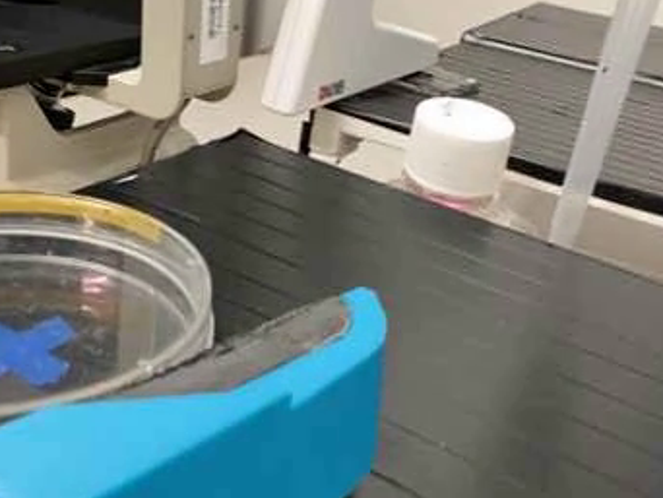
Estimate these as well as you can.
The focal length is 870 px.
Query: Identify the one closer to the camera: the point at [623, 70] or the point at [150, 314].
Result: the point at [150, 314]
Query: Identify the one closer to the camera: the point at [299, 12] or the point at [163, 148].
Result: the point at [299, 12]
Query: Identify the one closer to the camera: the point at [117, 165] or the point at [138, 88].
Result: the point at [138, 88]
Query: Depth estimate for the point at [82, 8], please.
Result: 482 millimetres
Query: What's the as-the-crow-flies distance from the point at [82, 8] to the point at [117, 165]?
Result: 96 millimetres
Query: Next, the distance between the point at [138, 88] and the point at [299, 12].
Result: 78 millimetres
